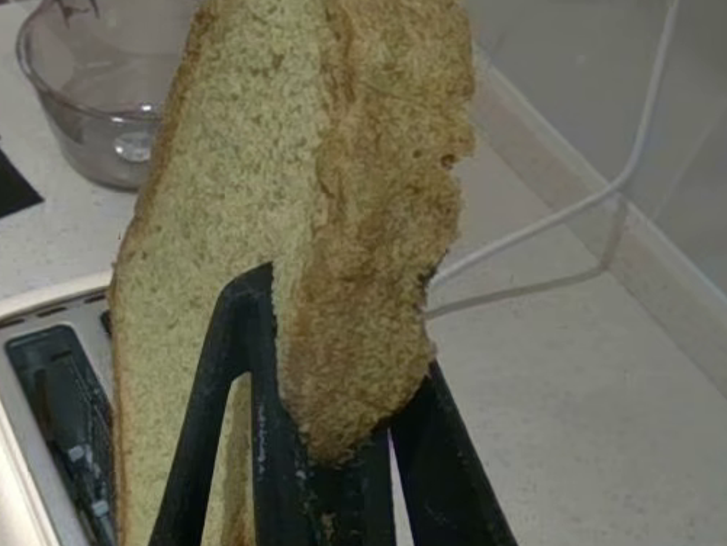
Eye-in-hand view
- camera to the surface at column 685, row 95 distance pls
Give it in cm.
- approx. 66.4cm
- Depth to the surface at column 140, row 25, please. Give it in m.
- approx. 0.700m
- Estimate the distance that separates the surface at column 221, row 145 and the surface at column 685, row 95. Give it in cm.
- approx. 58.8cm
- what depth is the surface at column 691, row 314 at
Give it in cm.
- approx. 68.4cm
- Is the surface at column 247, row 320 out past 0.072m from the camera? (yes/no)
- yes
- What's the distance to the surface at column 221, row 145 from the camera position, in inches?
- approx. 5.1in
